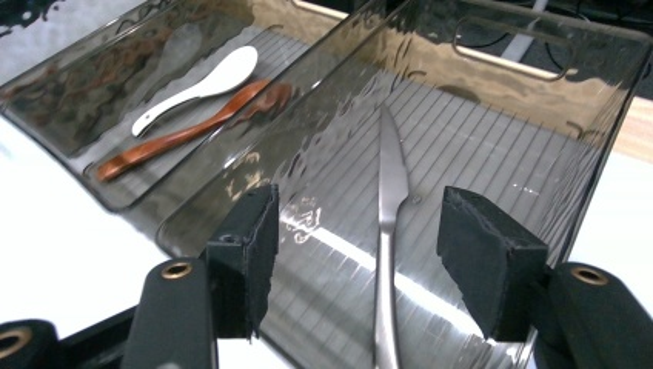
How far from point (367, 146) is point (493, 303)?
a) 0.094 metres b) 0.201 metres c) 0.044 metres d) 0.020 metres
b

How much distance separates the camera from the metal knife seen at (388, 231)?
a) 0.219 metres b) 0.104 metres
a

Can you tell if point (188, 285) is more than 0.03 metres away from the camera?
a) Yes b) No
a

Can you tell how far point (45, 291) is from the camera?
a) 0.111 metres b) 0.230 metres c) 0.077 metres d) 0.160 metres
b

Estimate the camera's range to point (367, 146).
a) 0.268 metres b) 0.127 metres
a

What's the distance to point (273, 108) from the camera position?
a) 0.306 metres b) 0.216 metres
b

